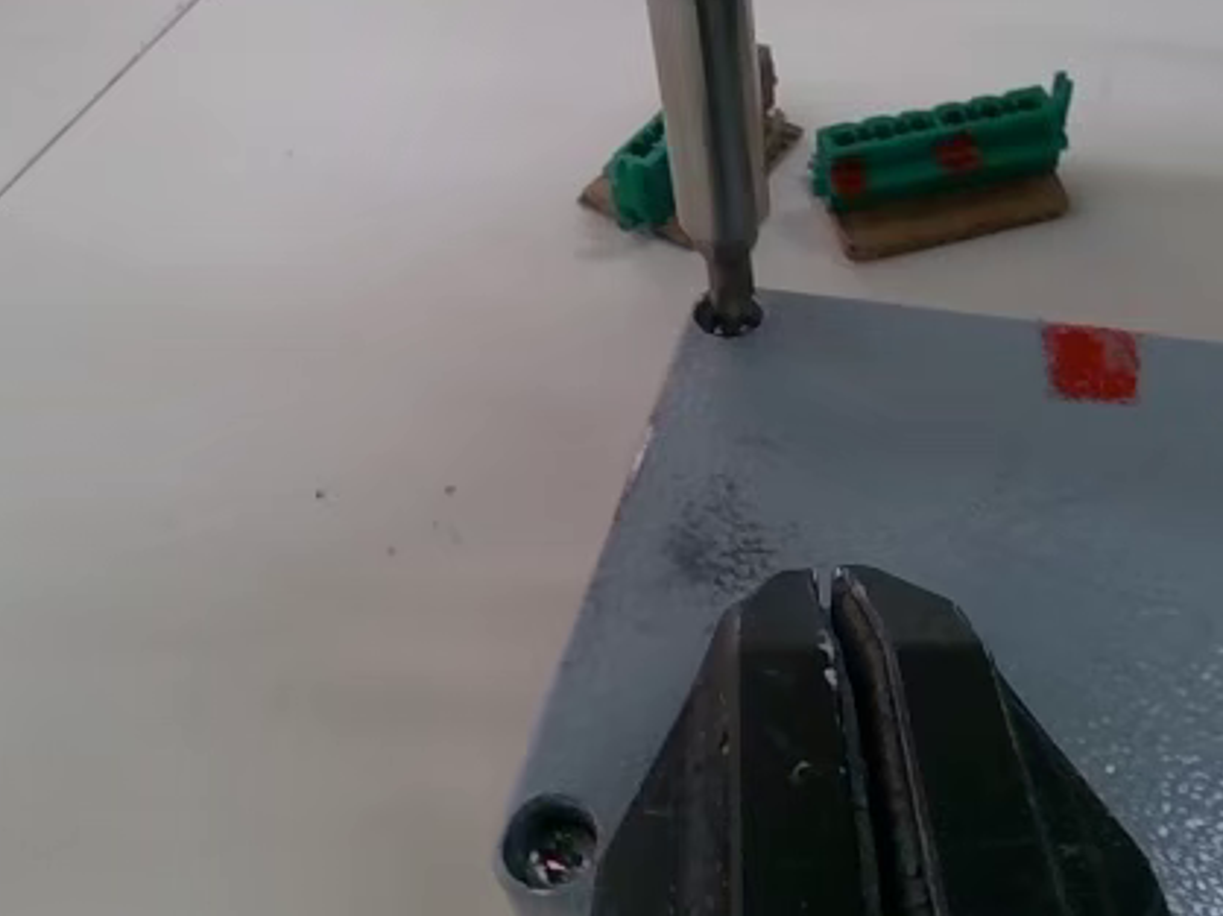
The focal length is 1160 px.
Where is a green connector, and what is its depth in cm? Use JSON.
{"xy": [990, 139], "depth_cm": 21.0}
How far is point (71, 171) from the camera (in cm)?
24.8
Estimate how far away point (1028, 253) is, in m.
0.215
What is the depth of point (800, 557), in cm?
10.6
